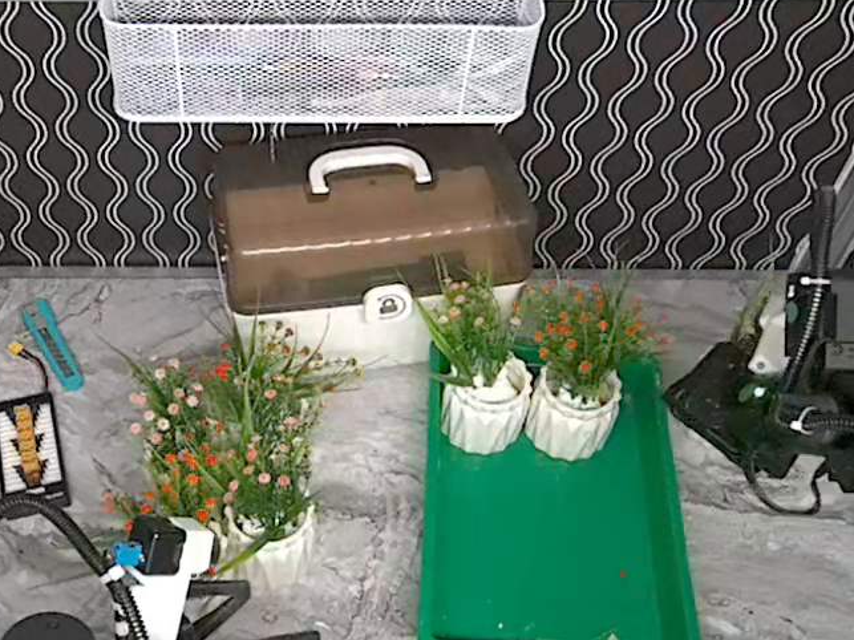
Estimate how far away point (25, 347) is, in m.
1.145
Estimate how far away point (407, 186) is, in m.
1.019
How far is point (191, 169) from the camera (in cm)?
116.0
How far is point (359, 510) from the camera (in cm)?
101.7
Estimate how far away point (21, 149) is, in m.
1.143
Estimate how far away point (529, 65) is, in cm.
92.0
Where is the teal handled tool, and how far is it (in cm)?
(68, 364), 112.9 cm
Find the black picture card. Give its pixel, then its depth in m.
(35, 476), 1.023 m
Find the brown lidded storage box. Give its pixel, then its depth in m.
(341, 235), 0.968 m
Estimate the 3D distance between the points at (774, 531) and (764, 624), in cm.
11.8
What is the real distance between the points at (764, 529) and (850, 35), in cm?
51.4
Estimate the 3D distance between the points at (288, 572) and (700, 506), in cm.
43.2
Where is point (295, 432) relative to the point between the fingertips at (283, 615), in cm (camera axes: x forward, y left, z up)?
18.3, -1.0, 12.3
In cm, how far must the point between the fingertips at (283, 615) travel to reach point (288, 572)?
22.6
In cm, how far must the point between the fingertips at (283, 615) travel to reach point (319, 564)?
26.0
